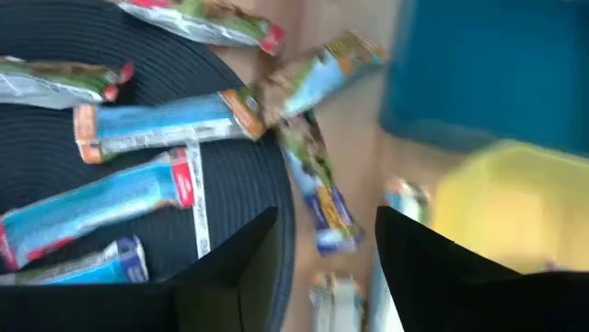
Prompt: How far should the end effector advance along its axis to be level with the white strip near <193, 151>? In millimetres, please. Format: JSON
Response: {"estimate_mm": 111}

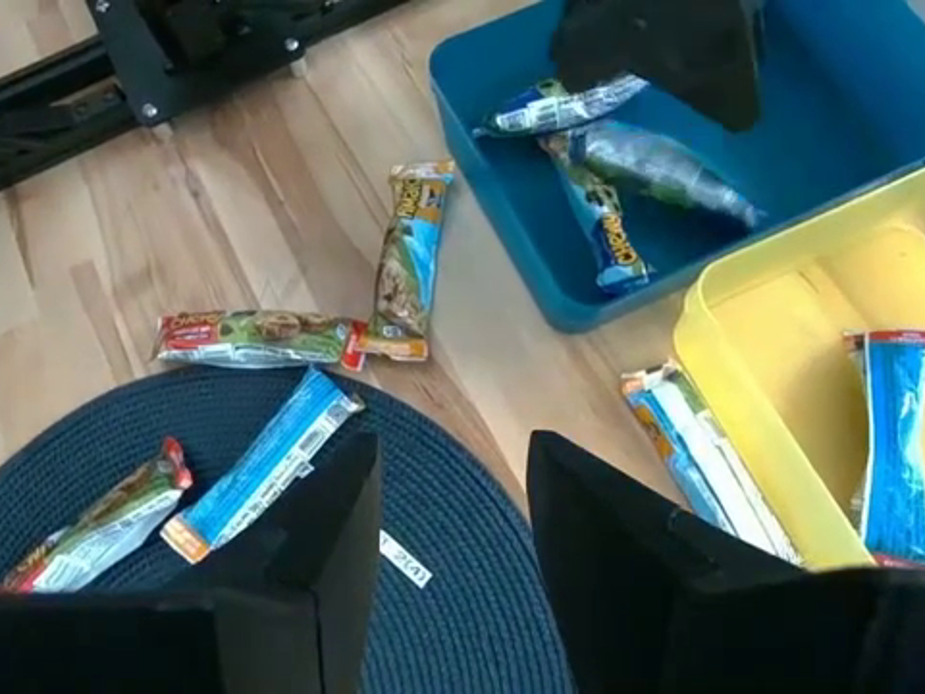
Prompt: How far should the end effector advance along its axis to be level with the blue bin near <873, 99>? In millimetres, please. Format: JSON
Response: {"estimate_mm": 304}

